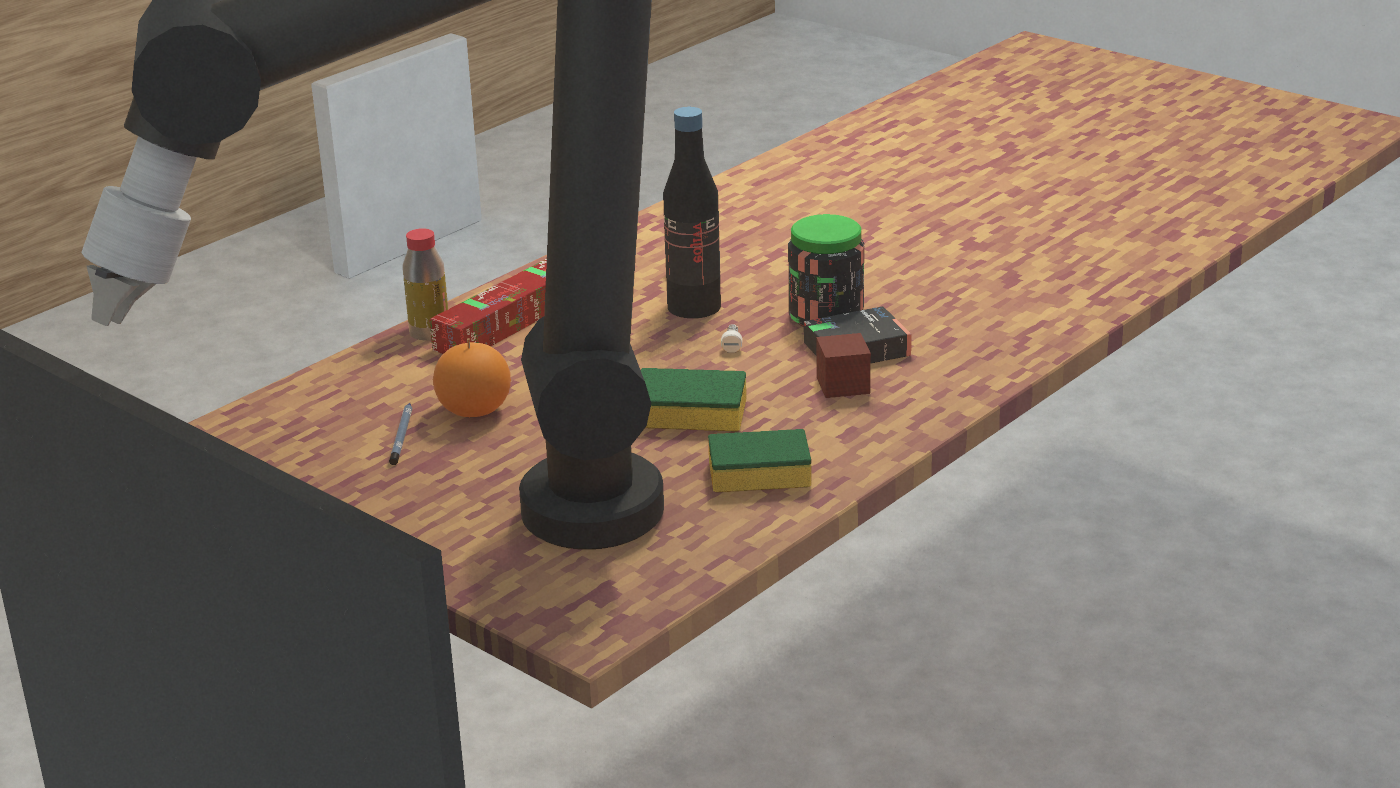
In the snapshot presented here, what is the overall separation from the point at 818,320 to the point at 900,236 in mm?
295

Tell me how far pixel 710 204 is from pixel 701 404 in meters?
0.281

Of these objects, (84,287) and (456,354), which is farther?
(84,287)

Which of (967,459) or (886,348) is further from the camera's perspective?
(967,459)

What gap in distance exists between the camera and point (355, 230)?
174.17 inches

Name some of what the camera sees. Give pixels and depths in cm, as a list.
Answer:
- block (843, 365): 212.0 cm
- bottle (423, 282): 224.2 cm

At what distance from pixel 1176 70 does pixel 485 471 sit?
4.562 feet

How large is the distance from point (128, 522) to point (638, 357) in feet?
2.058

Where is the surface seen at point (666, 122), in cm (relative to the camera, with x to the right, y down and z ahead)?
(-8.4, -67.9, 521.6)

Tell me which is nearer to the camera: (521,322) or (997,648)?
(521,322)

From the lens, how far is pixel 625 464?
1.905 meters

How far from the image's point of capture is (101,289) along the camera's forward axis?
5.711ft

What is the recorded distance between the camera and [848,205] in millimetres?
2567

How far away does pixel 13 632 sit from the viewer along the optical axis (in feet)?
6.711

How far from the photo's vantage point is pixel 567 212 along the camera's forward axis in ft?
5.821

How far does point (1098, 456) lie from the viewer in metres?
3.716

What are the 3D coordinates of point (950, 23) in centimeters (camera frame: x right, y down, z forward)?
(66.8, -98.8, 556.0)

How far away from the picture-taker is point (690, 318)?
2.305 m
